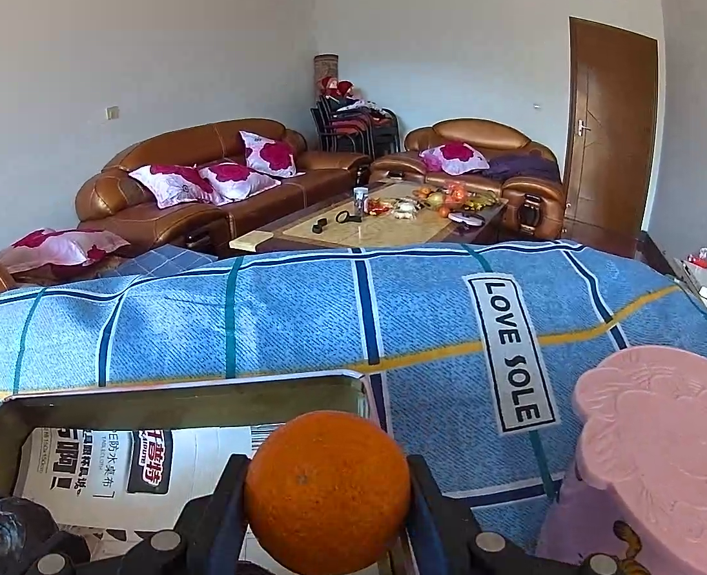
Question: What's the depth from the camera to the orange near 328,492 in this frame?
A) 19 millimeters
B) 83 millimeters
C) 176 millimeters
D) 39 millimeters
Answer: B) 83 millimeters

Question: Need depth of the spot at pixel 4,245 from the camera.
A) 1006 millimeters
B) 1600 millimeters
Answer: B) 1600 millimeters

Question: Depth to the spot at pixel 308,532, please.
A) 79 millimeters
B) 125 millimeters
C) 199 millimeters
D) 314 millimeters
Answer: A) 79 millimeters

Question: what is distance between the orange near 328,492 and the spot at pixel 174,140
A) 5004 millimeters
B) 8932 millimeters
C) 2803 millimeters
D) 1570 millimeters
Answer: C) 2803 millimeters

